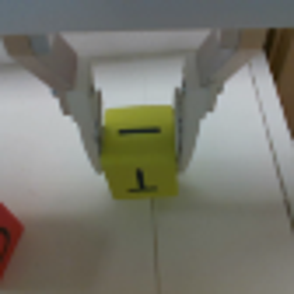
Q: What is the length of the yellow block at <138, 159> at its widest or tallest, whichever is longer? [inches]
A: 2 inches
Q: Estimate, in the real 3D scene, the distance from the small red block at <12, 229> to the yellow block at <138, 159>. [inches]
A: 3 inches
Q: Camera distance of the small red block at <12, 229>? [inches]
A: 8 inches
